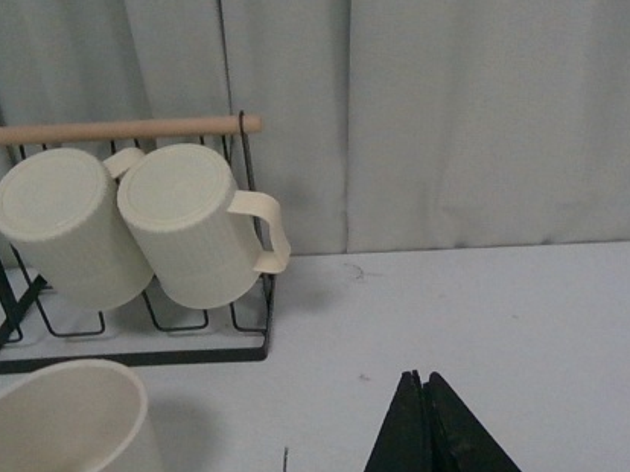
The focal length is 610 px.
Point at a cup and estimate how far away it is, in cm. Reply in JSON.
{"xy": [183, 206], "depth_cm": 37.5}
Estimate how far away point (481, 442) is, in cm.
8.0
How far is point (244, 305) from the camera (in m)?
0.520
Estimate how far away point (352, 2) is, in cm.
44.2
